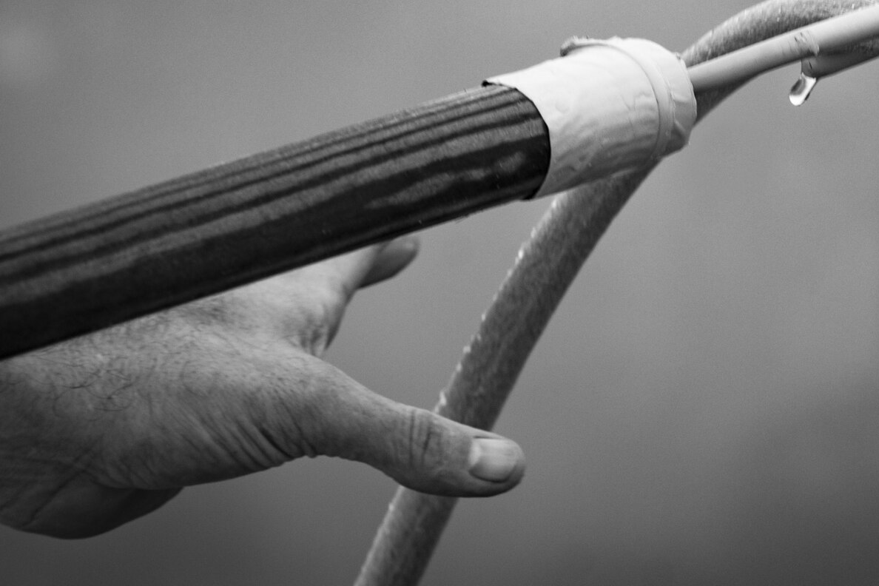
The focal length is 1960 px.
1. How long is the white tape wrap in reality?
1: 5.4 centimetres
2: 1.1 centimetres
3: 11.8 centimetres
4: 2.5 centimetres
1: 5.4 centimetres
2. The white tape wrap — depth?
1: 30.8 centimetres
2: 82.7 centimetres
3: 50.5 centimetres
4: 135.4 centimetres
3: 50.5 centimetres
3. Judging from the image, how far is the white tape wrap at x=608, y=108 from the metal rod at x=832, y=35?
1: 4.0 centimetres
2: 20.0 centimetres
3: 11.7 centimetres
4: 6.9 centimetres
4: 6.9 centimetres
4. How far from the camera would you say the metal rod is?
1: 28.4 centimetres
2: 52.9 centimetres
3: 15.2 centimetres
2: 52.9 centimetres
